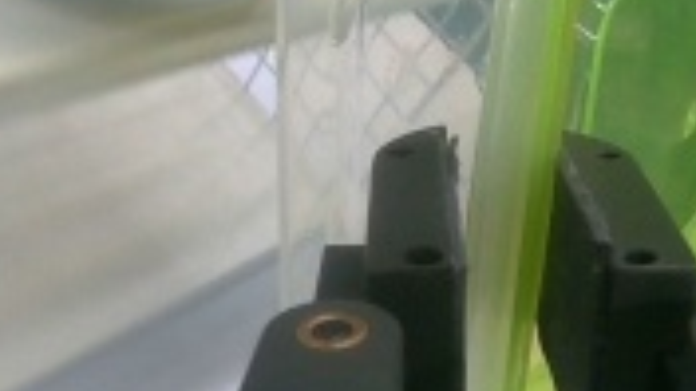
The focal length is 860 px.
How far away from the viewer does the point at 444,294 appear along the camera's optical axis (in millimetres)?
81

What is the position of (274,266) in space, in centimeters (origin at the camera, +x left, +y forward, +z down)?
(3.8, 46.5, 3.8)

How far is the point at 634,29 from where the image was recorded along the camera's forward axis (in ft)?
0.61

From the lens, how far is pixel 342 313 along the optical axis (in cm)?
7.6

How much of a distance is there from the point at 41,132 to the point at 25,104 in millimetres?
241

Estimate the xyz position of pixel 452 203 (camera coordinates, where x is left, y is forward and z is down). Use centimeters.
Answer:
(-1.2, 9.6, 0.1)

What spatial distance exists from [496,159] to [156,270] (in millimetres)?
334

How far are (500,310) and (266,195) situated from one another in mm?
378

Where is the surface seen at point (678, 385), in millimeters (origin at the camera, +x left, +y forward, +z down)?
(-30, 74, 17)

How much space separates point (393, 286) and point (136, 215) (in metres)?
0.36

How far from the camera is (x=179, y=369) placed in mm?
405

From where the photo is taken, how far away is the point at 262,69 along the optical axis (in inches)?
21.97

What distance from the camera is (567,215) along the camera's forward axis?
9.4 centimetres

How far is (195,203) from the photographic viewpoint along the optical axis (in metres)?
0.45

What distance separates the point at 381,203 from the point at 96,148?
370mm

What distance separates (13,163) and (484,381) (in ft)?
1.17

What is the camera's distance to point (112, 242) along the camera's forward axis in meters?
0.41

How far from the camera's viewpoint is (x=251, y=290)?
45.0 centimetres
